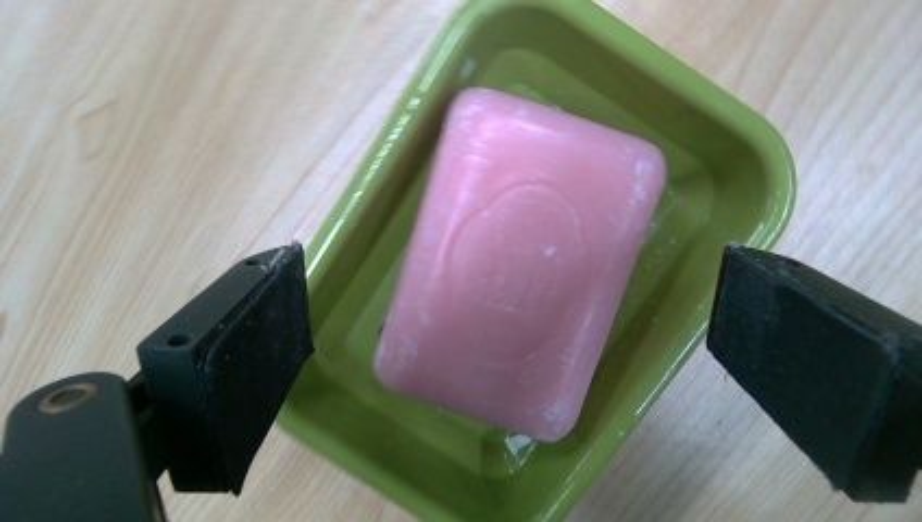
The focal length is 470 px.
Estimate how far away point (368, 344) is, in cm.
14.5
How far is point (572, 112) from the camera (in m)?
0.13
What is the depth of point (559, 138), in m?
0.10
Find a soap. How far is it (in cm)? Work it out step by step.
Pixel: (522, 262)
Edge pixels: (464, 413), (568, 113)
Size in pixels = sqrt((568 - 464)^2 + (413 - 113)^2) = 318 px
True size ≈ 7.4 cm
Depth = focal length * true size / size in pixels = 470 * 7.4 / 318 = 10.9 cm
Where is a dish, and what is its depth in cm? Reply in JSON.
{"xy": [749, 164], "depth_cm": 11.1}
